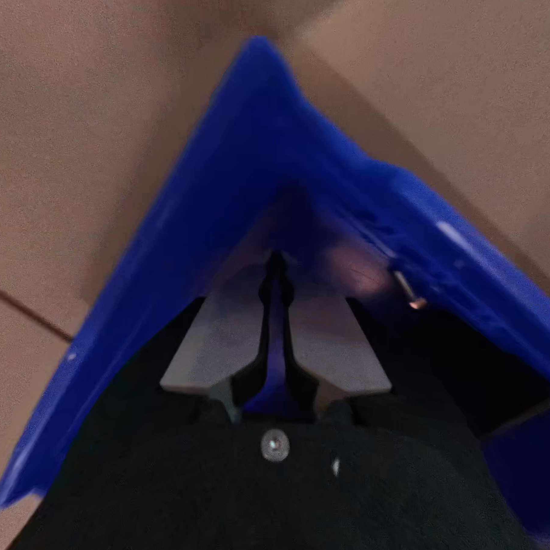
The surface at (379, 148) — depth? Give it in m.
0.133 meters
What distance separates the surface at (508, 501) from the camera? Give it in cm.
17.0 centimeters
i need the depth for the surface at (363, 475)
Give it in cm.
4.5 centimeters
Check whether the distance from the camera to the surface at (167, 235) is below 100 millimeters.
yes
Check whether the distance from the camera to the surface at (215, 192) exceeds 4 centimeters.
yes
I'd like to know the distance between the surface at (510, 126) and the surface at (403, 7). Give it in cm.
7.8 centimeters
